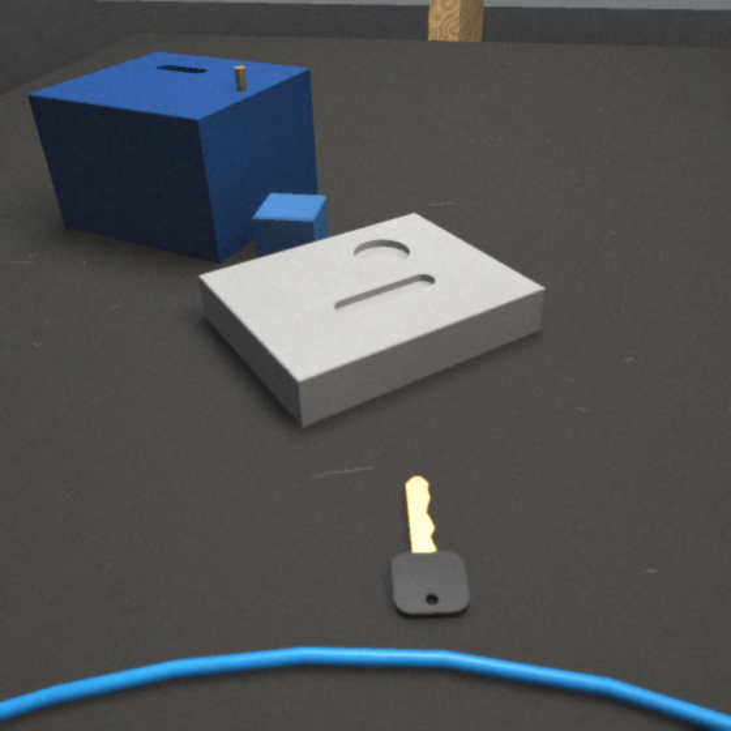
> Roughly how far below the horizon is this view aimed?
Around 36 degrees.
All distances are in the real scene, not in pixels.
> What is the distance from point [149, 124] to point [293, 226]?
Around 3.5 inches.
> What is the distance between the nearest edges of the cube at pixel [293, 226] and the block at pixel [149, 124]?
Around 0.6 inches.
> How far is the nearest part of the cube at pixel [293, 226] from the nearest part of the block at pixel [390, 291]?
Around 0.2 inches.
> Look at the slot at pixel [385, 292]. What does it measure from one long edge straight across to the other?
Around 0.5 inches.
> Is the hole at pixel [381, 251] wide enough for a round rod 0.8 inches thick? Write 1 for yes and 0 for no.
1
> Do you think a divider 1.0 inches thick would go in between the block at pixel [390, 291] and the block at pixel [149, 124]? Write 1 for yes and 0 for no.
1
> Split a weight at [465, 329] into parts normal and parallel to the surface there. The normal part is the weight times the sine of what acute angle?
Around 0 degrees.
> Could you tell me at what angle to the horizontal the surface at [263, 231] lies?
Around 90 degrees.
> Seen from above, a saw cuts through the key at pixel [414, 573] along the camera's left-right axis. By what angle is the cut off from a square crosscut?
Around 1 degree.
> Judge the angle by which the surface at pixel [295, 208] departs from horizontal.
Around 0 degrees.
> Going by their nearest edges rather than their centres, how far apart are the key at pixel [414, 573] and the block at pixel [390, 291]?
Around 1.9 inches.
